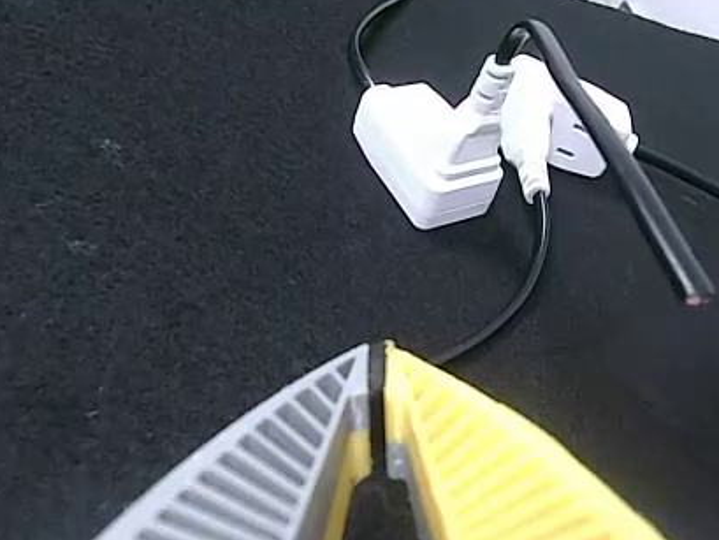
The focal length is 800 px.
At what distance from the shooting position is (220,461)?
0.109 meters

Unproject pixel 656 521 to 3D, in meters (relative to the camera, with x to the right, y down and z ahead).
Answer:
(0.076, 0.064, 0.202)

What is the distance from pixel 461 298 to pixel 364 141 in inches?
2.54

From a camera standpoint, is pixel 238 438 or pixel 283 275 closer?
pixel 238 438

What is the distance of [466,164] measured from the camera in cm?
23.7

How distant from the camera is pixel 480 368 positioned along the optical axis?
0.710ft

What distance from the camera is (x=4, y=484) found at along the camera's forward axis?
0.164m

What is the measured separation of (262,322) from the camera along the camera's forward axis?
206 millimetres

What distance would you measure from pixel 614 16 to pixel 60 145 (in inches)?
11.61

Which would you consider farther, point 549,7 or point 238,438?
point 549,7

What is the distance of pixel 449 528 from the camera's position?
0.097 metres

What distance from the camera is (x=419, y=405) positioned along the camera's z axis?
127mm

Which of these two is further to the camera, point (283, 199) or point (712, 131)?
point (712, 131)

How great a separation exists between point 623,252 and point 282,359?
133 mm

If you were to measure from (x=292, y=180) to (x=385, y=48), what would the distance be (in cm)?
9.6

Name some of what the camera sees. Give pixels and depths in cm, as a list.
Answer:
- white two-prong plug [487,97]: 22.2 cm
- thin black lead [526,291]: 23.7 cm

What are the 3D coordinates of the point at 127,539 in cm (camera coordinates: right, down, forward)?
(-2.6, 3.0, 9.4)

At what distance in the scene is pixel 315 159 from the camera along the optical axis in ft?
0.835
